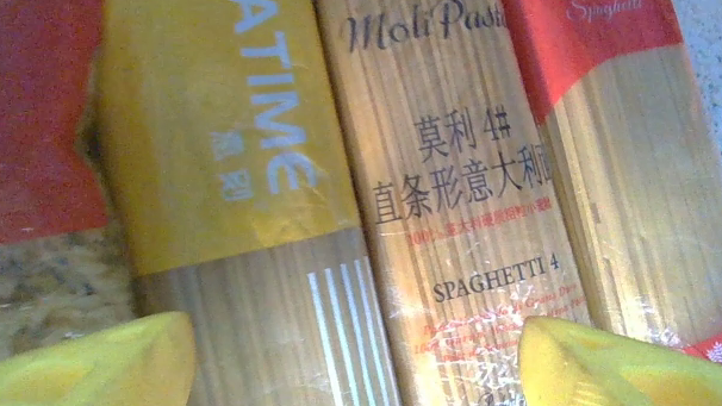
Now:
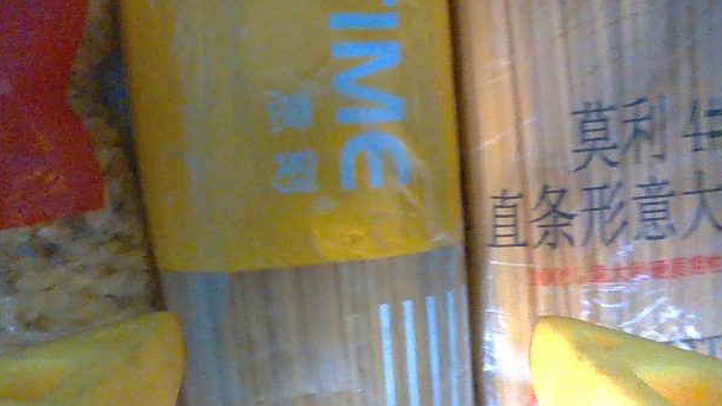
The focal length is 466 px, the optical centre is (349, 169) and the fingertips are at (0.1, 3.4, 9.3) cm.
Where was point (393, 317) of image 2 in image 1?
[319, 282]
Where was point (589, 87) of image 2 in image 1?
[421, 107]
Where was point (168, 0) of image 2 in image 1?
[135, 79]
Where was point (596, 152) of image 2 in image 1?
[433, 148]
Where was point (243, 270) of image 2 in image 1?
[206, 262]
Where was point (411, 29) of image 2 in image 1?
[303, 82]
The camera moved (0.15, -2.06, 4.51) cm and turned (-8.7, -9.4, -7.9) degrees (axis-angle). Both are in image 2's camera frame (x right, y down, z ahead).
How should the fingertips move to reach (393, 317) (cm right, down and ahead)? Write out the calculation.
Same point in image 1: (319, 282)
Lens distortion: small
With the camera's turn undone = (319, 282) rotated by (8.7, 9.4, 7.9) degrees = (385, 209)
Disparity in y = 209 - 317 = -108 px
Pixels from centre = 209 - 169 = 40 px
Depth = (focal length · move down - pixels from centre · move ahead) / disparity = (466 · (-2.06) - 40 · 4.51) / (-108) = (-959.96 - 180.4) / (-108) = -1140.36 / (-108) = 10.6 cm
Right of the camera = (x - centre x) · depth / focal length = (393 - 349) · 10.6 / 466 = 1.0 cm
Down from the camera = (y - centre y) · depth / focal length = (317 - 169) · 10.6 / 466 = 3.4 cm
Offset = (right, down, depth) - fingertips = (1.0, 3.4, 10.6) - (0.1, 3.4, 9.3) = (0.9, 0.0, 1.3) cm
Would closing now pinch that exact spot? maybe
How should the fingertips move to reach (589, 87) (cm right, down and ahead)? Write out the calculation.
Same point in image 1: (421, 107)
Lens distortion: small
With the camera's turn undone = (421, 107) rotated by (8.7, 9.4, 7.9) degrees = (519, 46)
Disparity in x = 519 - 589 = -70 px
Pixels from centre = 519 - 349 = 170 px
Depth = (focal length · move right - pixels from centre · move ahead) / disparity = (466 · 0.15 - 170 · 4.51) / (-70) = (69.9 - 766.7) / (-70) = -696.8 / (-70) = 10.0 cm
Right of the camera = (x - centre x) · depth / focal length = (589 - 349) · 10.0 / 466 = 5.2 cm
Down from the camera = (y - centre y) · depth / focal length = (87 - 169) · 10.0 / 466 = -1.8 cm
Offset = (right, down, depth) - fingertips = (5.2, -1.8, 10.0) - (0.1, 3.4, 9.3) = (5.1, -5.2, 0.7) cm
Would closing now pinch that exact spot? no
